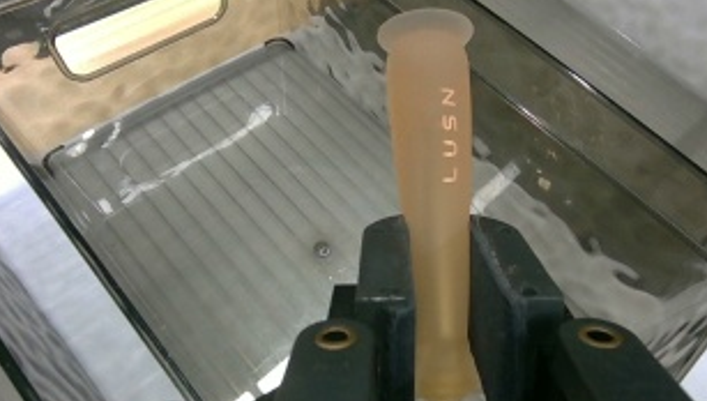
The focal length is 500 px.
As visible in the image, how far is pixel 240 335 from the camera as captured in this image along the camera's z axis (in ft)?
0.705

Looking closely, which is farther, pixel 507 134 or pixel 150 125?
pixel 150 125

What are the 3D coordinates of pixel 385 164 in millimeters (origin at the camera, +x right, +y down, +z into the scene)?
(18, -19, 266)

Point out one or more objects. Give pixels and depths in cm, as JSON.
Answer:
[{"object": "pale tan utensil handle", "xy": [431, 120], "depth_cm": 9.2}]

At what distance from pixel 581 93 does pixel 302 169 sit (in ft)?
0.450

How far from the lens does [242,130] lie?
10.75 inches

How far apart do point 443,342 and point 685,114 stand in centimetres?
29.8

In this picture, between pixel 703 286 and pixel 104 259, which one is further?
pixel 104 259

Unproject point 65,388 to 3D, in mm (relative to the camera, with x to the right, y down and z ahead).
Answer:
(-91, 60, 162)

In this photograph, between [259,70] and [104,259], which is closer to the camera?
[104,259]

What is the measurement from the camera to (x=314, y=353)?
0.216 ft

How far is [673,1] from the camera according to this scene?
0.964 ft

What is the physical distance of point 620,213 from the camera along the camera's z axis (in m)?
0.178

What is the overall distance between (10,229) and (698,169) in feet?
0.954

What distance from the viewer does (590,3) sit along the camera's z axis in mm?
338

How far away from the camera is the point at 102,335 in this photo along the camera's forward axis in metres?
0.213

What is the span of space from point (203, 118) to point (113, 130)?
1.74 inches

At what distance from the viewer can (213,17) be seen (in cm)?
27.7
